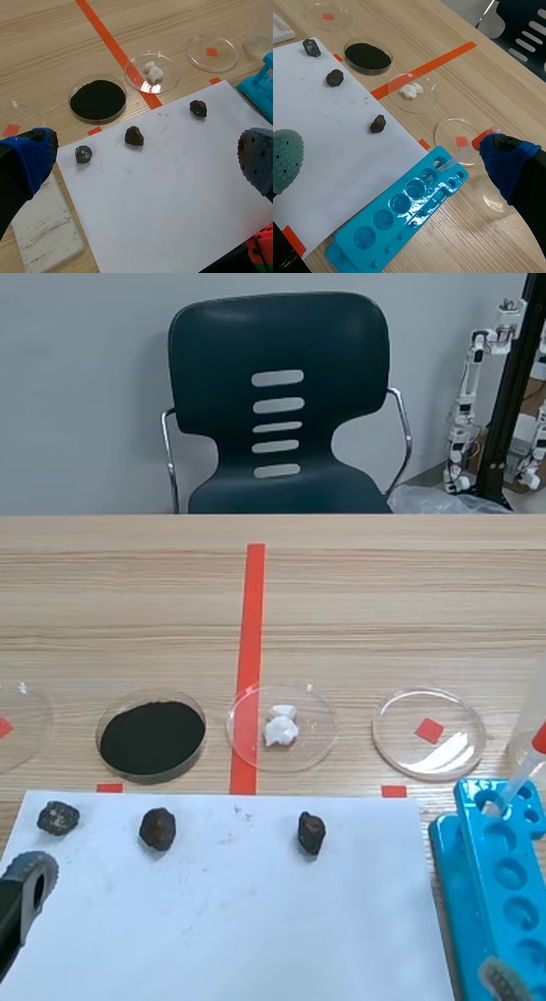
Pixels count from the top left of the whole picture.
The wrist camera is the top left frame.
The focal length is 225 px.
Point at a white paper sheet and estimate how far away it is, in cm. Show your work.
Location: (173, 187)
Edges: (151, 110), (213, 262)
Apparent size = √((213 − 151)² + (262 − 110)²) = 164 px
Physical size ≈ 21.2 cm
Distance from the camera = focal length × physical size / apparent size = 225 × 21.2 / 164 = 29.1 cm
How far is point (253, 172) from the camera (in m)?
0.096
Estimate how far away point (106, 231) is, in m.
0.257
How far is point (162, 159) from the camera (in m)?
0.304
